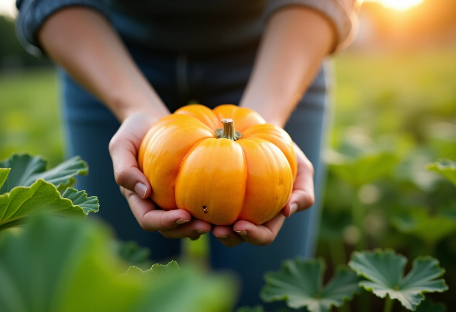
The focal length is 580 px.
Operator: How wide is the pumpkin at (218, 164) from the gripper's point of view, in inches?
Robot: I'd put it at 6.1 in.
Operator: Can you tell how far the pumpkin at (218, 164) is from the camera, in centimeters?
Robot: Estimated at 55.2 cm.
